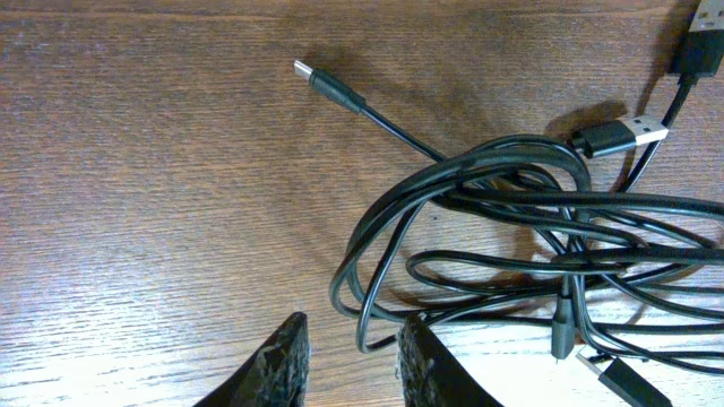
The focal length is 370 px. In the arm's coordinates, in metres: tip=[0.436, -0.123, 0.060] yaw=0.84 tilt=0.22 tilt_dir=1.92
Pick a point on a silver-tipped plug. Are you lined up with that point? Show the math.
Silver-tipped plug: at (302, 69)
Spot straight below the gripper: (344, 241)
Offset right in the image ≈ -0.015 m
Offset up in the image ≈ 0.070 m
Image right, in the arm's axes = (cos(yaw), sin(yaw)) = (cos(0.84), sin(0.84)) = (0.667, 0.745)
Image up, in the arm's axes = (-sin(yaw), cos(yaw)) = (-0.745, 0.667)
Move = offset right × image right + offset up × image up = -0.015 × (0.667, 0.745) + 0.070 × (-0.745, 0.667) = (-0.062, 0.036) m
New position = tip + move = (0.436, -0.123) + (-0.062, 0.036) = (0.374, -0.087) m
Distance to move = √((-0.062)² + 0.036²) = 0.072 m
Lined up (within 0.02 m)? 0.072 ≥ 0.02, so no
